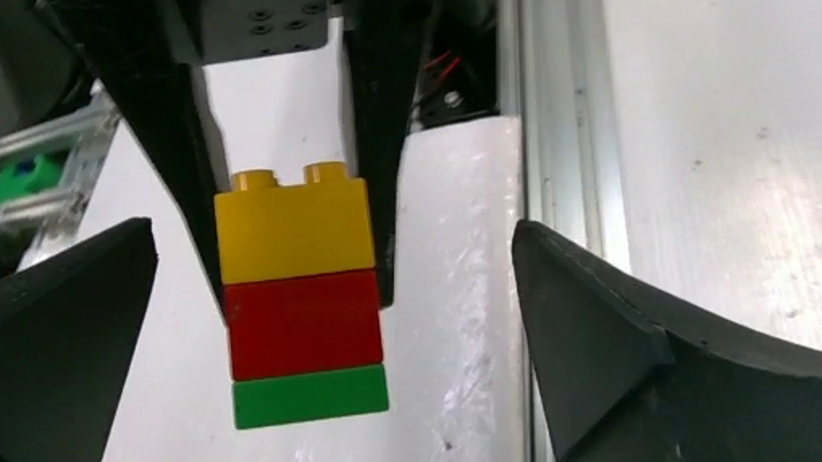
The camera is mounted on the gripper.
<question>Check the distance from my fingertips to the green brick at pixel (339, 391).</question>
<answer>3.6 centimeters.</answer>
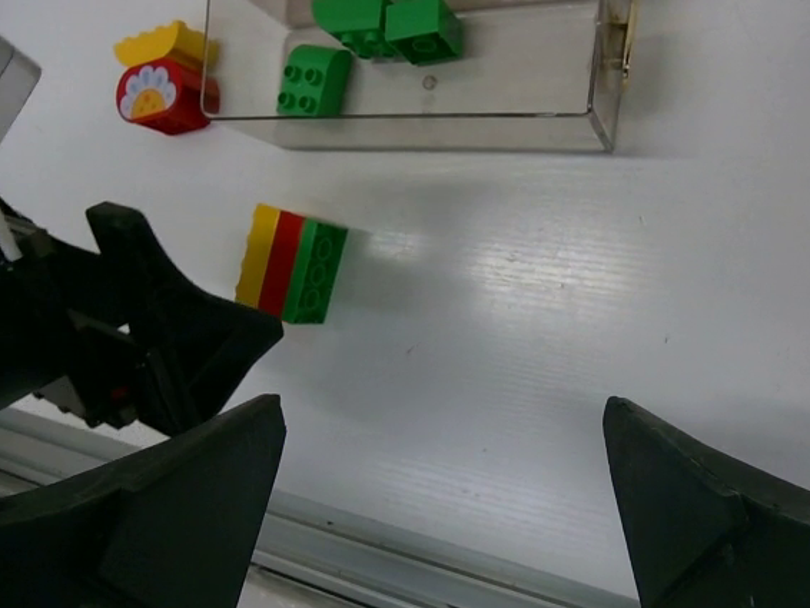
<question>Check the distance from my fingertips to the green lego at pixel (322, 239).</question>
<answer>21.6 centimeters.</answer>
